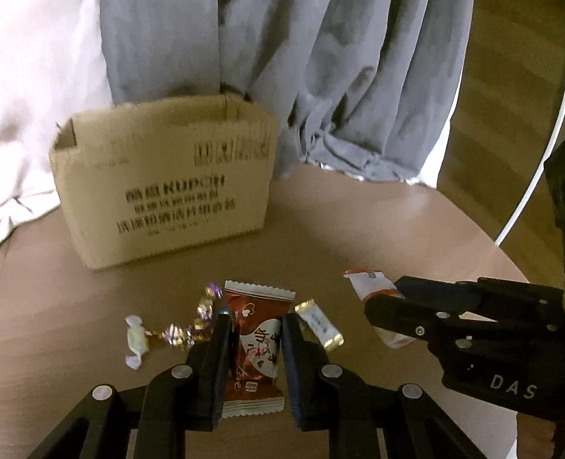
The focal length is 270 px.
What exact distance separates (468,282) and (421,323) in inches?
2.70

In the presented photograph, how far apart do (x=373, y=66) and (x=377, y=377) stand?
475mm

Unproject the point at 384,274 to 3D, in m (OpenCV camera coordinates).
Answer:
(0.140, 0.058, 0.341)

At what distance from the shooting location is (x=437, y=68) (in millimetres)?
412

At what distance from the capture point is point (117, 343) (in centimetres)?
19.4

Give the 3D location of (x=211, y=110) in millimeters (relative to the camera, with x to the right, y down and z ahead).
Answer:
(-98, -173, 346)

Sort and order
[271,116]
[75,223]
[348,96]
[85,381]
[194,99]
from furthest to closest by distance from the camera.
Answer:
[348,96], [194,99], [271,116], [75,223], [85,381]

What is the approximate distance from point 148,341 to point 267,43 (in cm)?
41.9

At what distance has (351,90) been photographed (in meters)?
0.457

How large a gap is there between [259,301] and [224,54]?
349 mm

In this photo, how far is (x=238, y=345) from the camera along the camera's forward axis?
0.103m

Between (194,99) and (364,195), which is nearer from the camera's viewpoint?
(194,99)

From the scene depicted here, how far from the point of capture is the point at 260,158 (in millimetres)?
275

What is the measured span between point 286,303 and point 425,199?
575mm

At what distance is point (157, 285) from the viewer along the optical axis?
0.838ft

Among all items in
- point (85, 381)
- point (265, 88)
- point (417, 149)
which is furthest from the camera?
point (417, 149)

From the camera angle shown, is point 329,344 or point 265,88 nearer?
point 329,344

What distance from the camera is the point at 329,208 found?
437 mm

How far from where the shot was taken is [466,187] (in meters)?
0.562

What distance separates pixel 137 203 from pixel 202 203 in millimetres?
69

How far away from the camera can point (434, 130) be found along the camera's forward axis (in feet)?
1.665

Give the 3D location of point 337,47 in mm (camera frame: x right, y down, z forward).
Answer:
(104, -324, 387)

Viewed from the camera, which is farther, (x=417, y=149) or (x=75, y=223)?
(x=417, y=149)
